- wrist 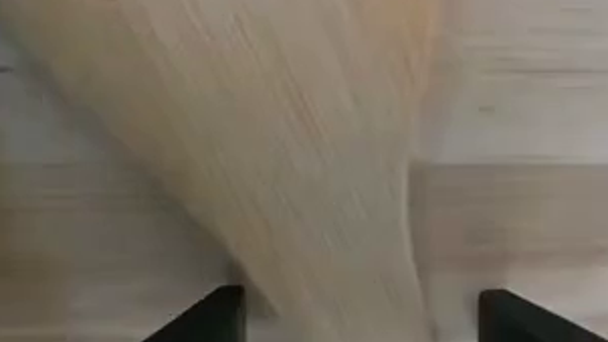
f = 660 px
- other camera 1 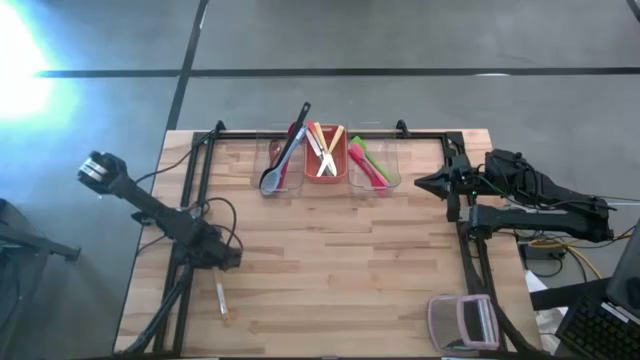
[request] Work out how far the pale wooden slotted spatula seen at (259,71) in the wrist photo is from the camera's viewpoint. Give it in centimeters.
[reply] approx. 8.0 cm
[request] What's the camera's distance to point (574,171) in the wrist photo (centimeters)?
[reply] approx. 9.2 cm
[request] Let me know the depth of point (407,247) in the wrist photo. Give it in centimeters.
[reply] approx. 9.4 cm
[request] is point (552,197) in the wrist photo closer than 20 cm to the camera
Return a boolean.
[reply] true
